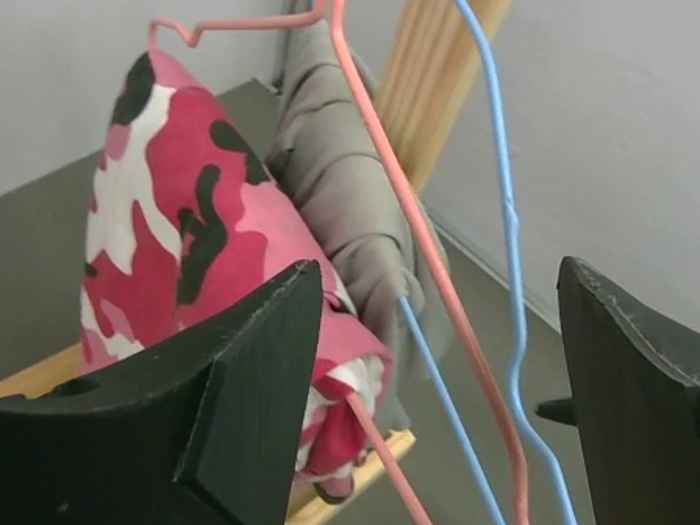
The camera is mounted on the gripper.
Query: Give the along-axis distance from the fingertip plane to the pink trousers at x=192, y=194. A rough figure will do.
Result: 10 centimeters or so.
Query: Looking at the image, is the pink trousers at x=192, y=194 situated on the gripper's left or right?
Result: That's left.
